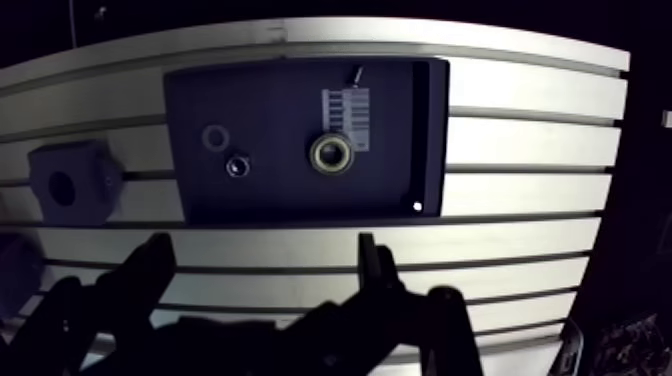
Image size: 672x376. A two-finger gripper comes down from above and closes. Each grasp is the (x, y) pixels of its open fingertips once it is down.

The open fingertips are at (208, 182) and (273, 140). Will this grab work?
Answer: Yes

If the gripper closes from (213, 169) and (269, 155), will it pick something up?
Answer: Yes

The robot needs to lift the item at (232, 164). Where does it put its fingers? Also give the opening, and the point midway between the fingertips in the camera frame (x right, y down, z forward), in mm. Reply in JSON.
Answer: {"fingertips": [[218, 161], [264, 163]], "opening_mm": 39, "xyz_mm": [-73, -29, 303]}

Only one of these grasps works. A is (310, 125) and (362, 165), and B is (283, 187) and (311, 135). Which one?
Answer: A

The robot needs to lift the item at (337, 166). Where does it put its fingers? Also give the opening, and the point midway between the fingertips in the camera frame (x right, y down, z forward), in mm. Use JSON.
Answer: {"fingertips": [[297, 153], [369, 149]], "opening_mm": 56, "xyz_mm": [1, -37, 301]}

